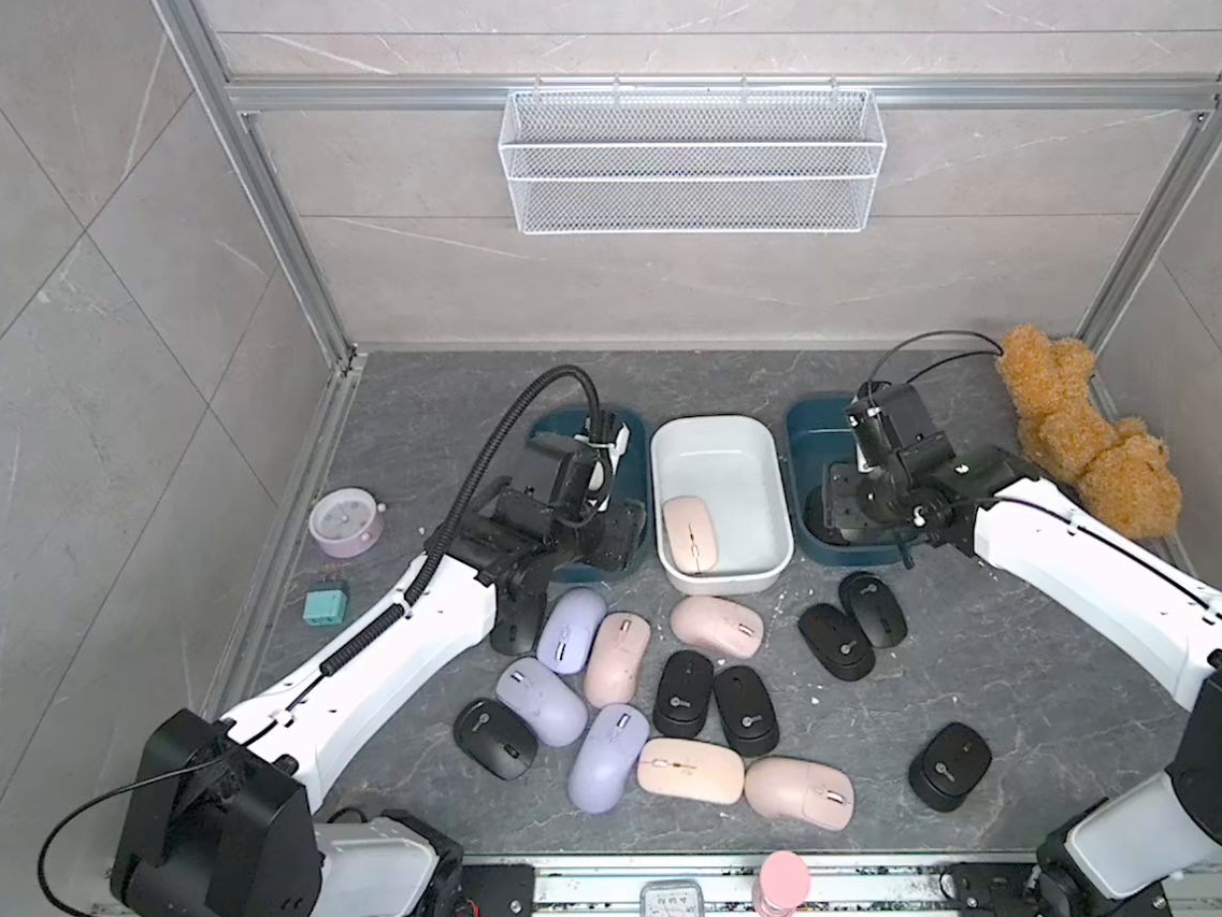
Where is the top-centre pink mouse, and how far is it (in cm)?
(735, 631), 90.6 cm
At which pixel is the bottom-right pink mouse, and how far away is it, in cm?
(820, 798), 79.0 cm
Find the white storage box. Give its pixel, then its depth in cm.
(733, 463), 108.8 cm
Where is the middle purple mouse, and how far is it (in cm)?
(559, 717), 85.4 cm
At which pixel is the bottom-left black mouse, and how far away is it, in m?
(498, 739), 0.827 m
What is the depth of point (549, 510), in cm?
62.7
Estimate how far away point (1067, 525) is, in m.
0.547
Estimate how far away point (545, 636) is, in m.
0.910
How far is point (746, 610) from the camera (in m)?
0.930
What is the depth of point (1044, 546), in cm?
54.3
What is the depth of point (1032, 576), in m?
0.565
